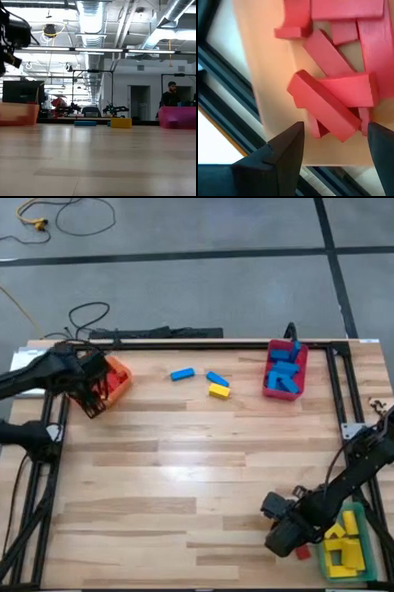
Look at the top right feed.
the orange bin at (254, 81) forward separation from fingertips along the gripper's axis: 2.0 inches.
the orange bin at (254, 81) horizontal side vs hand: Left.
